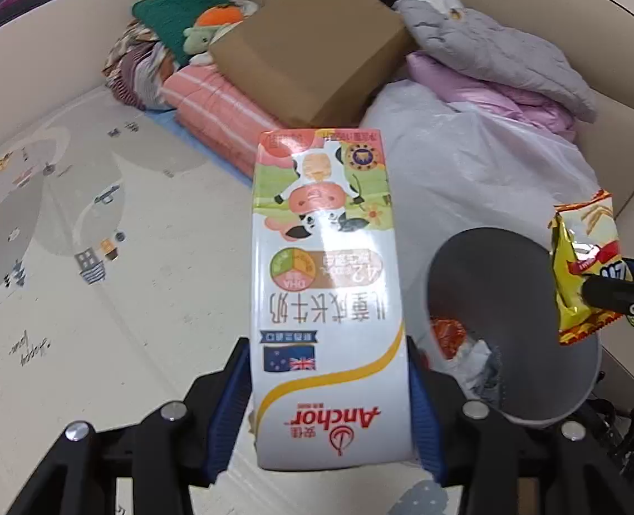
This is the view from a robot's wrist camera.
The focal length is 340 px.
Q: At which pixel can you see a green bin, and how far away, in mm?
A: no green bin in this image
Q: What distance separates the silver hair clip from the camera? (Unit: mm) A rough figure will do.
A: not found
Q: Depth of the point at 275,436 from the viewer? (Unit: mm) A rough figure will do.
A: about 89 mm
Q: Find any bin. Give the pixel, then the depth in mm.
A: 507,322, 436 mm
